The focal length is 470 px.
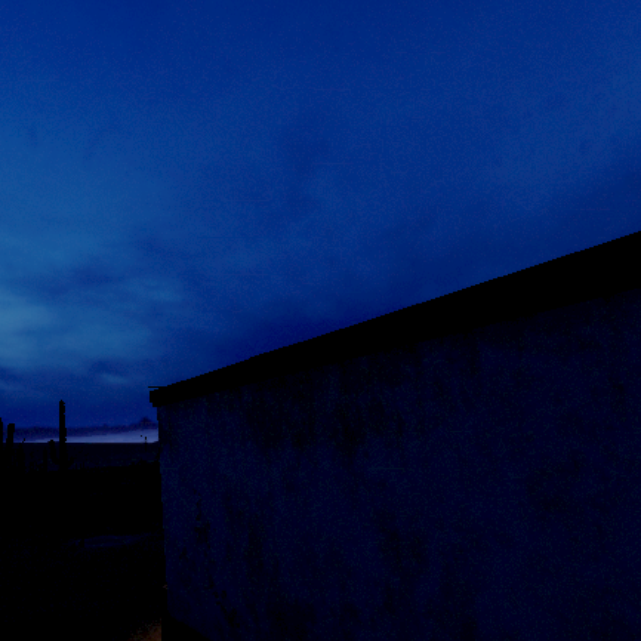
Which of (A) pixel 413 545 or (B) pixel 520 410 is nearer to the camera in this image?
(B) pixel 520 410

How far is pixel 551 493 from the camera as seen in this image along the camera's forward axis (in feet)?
9.36

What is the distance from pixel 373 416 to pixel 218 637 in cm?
391

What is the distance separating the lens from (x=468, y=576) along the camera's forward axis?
3.15 meters

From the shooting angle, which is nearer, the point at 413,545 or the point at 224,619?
the point at 413,545

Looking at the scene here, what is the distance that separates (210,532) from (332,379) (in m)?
3.01

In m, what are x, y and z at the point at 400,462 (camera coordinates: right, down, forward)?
(0.61, 1.12, 3.66)

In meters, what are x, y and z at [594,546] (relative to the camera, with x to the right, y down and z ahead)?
(1.49, 1.26, 2.66)

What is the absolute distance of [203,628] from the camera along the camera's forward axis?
5684 mm

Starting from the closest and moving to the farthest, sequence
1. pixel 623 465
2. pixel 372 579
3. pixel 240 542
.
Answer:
pixel 623 465 → pixel 372 579 → pixel 240 542

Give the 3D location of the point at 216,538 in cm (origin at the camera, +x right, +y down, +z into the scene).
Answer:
(-131, 277, 559)

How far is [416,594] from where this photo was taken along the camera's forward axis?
3.42 metres

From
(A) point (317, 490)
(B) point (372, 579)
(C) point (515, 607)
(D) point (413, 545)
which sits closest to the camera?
(C) point (515, 607)

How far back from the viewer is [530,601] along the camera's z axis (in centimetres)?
285

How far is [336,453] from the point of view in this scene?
4.17 metres

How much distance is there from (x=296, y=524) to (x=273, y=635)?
4.38ft

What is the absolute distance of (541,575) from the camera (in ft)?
9.29

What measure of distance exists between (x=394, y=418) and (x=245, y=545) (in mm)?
2697

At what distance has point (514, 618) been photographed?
2.90 metres

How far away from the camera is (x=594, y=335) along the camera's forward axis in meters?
2.81

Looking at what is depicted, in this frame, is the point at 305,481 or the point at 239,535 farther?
the point at 239,535

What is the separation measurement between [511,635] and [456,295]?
7.22 feet

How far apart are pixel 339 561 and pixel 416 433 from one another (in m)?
1.47
